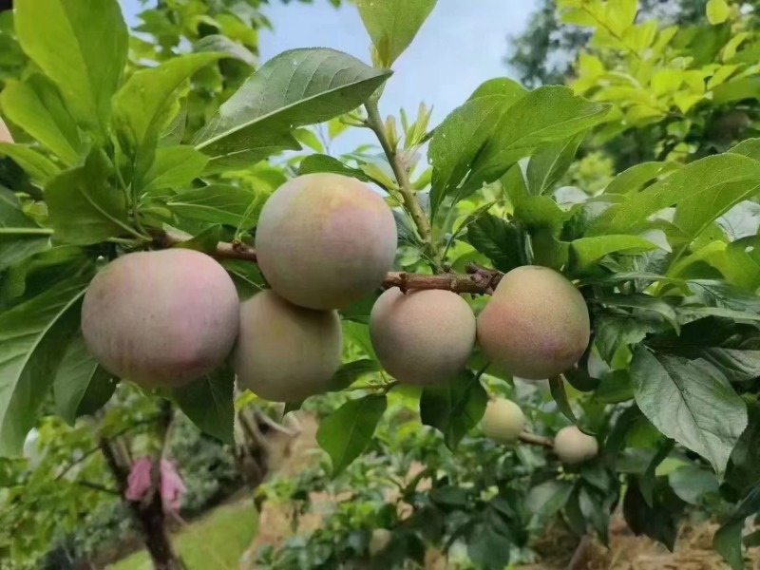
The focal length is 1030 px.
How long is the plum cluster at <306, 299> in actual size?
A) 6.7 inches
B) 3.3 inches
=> A)
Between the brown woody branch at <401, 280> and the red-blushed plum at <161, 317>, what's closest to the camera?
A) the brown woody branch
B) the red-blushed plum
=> B)
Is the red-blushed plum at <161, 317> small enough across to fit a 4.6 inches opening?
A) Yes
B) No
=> A)
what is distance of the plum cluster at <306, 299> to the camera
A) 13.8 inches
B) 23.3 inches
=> A)
